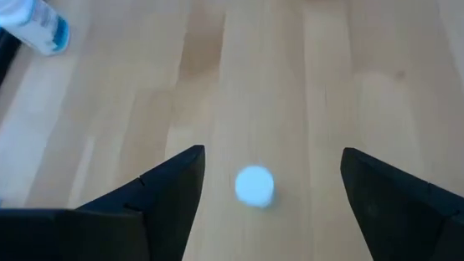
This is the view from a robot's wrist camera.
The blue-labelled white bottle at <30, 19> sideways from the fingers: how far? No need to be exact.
Left by 26 centimetres
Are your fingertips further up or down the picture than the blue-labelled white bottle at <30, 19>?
Down
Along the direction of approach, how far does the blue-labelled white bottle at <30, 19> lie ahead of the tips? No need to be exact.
23 centimetres
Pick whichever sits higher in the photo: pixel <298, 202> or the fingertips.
The fingertips
